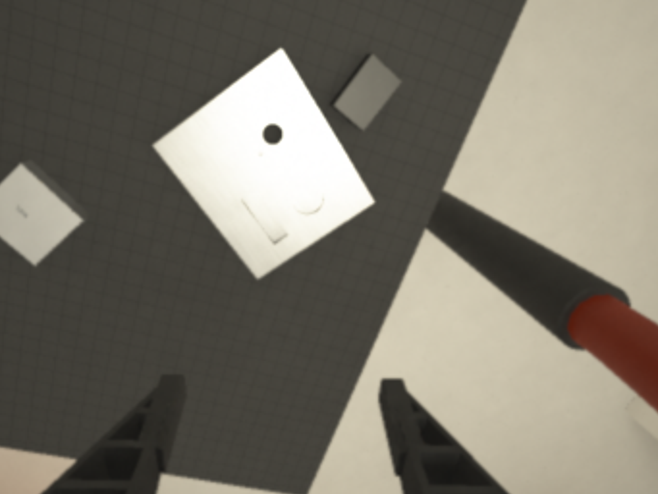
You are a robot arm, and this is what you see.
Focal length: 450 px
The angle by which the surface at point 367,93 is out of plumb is 90 deg.
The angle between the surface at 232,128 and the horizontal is 0 deg.
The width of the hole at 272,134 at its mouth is 0.021m.
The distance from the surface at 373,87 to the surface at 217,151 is 0.156m.
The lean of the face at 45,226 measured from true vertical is 90 deg.
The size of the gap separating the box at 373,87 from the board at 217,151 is 0.012m.
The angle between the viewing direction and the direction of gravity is 22 deg.
